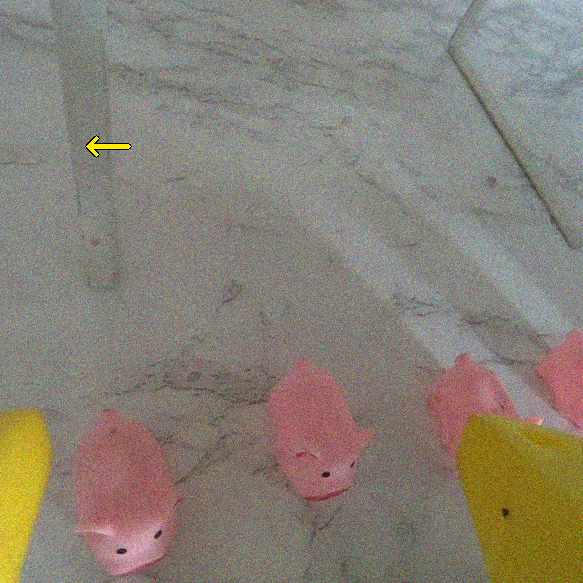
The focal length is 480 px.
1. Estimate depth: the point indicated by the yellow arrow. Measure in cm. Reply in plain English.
Along the camera's viewing axis, the point indicated by the yellow arrow is 13.9 centimetres out.
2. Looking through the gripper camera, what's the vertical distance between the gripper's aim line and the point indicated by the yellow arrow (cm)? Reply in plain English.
To bring the jaws onto the point indicated by the yellow arrow vertically in the wrist view, the gripper should travel 4.1 centimetres up.
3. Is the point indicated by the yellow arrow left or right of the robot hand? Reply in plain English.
Aligning the TCP with the point indicated by the yellow arrow requires a shift to the left.
